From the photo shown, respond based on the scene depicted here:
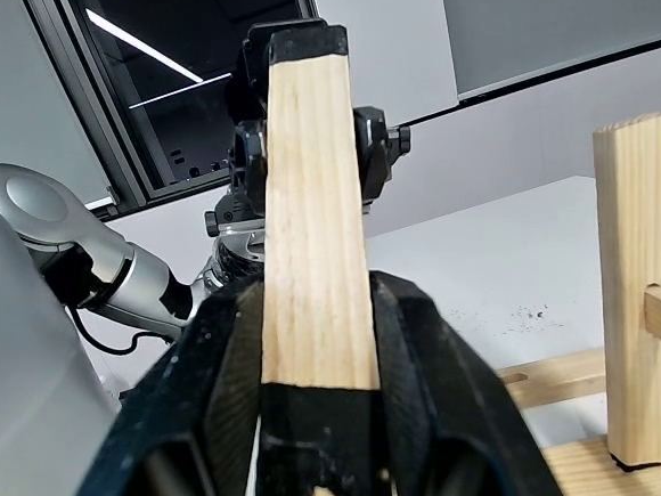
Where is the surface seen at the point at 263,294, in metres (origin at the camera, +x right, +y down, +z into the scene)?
(-0.017, 0.012, 0.088)

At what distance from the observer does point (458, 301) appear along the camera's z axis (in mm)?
484

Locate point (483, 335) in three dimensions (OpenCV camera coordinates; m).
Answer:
(0.180, 0.103, 0.402)

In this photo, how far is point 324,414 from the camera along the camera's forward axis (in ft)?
0.246

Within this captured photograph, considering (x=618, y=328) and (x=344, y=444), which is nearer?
(x=344, y=444)

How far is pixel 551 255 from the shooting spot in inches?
20.62

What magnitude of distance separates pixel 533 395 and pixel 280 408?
0.983 feet

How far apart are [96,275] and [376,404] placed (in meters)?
0.333

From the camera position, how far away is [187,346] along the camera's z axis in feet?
0.208

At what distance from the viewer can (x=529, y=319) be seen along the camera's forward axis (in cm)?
40.3

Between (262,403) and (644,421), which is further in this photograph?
(644,421)

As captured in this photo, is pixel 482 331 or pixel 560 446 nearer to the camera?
pixel 560 446

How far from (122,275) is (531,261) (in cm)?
53.9

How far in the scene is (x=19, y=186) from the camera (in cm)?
27.9

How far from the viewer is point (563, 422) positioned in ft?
0.893

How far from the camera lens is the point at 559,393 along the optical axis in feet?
0.949

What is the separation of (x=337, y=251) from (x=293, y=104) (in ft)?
0.168

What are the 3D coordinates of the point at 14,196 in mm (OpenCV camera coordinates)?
(-246, -40, 271)

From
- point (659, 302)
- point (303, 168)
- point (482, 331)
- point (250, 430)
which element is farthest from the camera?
point (482, 331)

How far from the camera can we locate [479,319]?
431mm

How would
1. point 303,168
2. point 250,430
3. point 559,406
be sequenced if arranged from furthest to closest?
point 559,406, point 303,168, point 250,430

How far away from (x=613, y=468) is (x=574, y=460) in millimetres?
21

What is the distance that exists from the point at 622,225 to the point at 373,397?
0.186 metres
